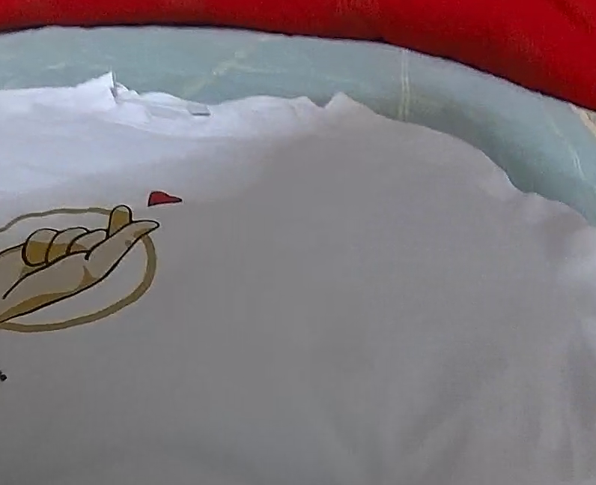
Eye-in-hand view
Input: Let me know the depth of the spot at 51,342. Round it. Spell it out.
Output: sixteen centimetres
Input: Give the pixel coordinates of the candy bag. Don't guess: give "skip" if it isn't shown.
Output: skip
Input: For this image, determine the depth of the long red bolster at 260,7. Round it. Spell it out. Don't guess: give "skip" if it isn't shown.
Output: sixty centimetres
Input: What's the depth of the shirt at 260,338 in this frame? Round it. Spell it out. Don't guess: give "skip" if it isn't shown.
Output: eighteen centimetres
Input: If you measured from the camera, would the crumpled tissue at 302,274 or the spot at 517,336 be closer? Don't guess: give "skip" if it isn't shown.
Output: skip
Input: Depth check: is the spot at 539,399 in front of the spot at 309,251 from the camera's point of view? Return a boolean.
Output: true
